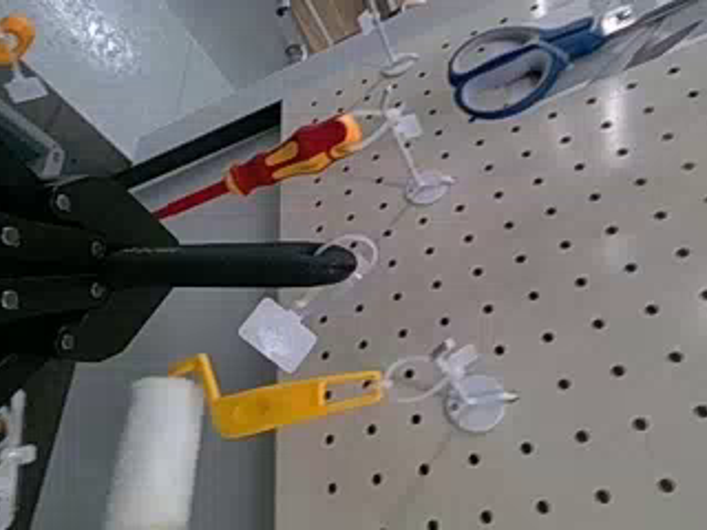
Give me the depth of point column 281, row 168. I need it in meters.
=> About 0.333 m.
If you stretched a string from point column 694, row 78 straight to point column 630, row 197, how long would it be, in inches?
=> About 4.4 in.
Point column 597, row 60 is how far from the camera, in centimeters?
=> About 26.2 cm.
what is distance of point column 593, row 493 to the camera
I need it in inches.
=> About 8.9 in.
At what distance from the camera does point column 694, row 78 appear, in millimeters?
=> About 325 mm.
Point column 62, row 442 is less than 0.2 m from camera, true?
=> No.
